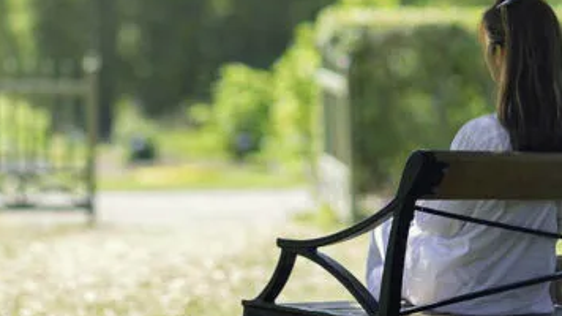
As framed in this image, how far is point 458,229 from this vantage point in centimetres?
523

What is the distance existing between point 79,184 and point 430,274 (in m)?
12.6

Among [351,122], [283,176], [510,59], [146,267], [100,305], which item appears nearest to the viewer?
[510,59]

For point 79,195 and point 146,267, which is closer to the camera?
point 146,267

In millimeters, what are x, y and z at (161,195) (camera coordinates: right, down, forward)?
(-1275, 397, 17668)

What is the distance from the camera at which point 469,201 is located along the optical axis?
17.1 ft

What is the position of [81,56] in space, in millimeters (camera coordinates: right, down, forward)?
(-4913, -2505, 40532)

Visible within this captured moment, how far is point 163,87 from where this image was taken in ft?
129

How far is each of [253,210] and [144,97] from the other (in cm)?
2451

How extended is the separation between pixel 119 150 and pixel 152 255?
664 inches

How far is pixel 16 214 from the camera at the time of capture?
49.5 ft

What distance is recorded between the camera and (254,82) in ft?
82.7

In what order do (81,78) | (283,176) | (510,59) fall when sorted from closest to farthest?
(510,59)
(283,176)
(81,78)

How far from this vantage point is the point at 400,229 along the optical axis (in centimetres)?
475

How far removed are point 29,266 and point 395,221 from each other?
6392 mm

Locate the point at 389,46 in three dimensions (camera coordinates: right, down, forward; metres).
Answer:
(0.87, -0.90, 13.40)

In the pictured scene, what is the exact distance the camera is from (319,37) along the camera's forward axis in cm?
1469

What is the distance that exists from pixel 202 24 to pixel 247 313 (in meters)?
34.2

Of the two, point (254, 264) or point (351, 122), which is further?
point (351, 122)

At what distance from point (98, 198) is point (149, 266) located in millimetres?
6998

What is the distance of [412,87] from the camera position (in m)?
13.6

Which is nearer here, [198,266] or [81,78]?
[198,266]
